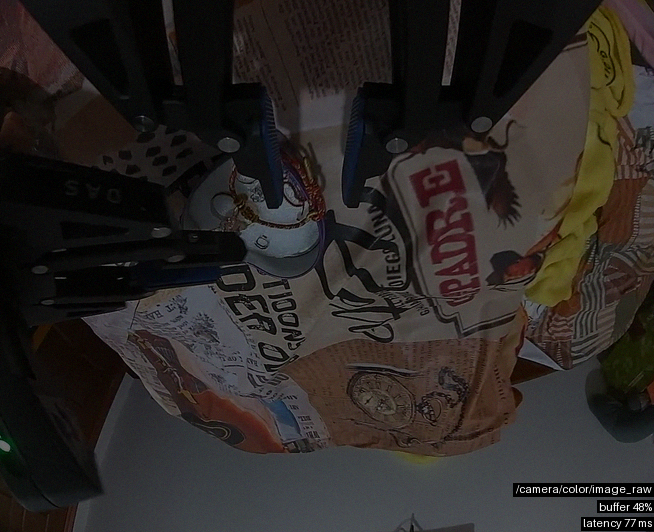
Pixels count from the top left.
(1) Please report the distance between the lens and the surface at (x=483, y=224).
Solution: 7.1 in
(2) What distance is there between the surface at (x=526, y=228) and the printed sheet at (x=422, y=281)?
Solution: 3.9 in
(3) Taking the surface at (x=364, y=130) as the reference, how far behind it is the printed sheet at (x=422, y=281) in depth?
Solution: 5.9 in
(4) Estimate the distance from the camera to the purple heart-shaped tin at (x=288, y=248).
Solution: 8.1 in
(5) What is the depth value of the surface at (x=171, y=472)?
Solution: 44.0 in
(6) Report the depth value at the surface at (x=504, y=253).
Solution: 7.7 in
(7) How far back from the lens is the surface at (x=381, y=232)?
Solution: 8.2 in
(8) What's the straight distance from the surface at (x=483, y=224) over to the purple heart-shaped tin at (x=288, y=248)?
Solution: 5.7 in
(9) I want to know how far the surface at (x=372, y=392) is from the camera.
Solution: 17.6 in
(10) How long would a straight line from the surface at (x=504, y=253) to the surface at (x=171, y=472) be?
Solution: 71.4 in
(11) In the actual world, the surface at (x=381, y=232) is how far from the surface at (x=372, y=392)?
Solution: 13.4 in
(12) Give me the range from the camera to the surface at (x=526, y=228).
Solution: 7.1 in
